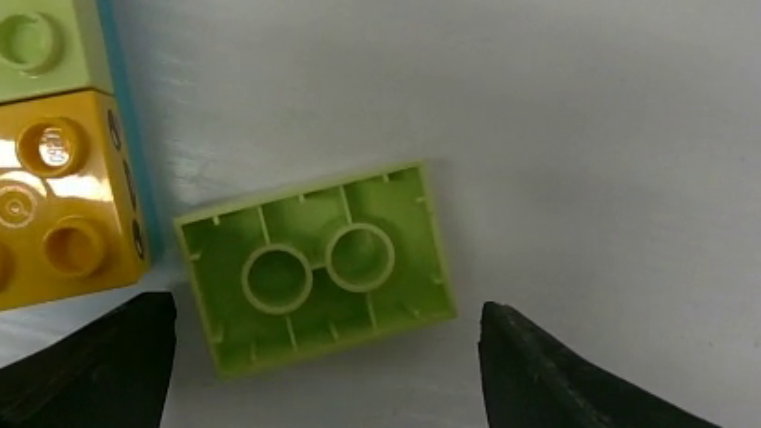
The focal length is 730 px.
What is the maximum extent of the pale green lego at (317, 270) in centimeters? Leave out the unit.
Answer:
4.9
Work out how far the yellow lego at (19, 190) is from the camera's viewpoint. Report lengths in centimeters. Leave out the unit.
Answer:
11.3
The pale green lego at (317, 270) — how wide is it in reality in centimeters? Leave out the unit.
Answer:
3.2
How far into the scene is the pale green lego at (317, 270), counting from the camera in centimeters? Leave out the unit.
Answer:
14.3
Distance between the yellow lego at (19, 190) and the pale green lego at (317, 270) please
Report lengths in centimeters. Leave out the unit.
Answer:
5.6
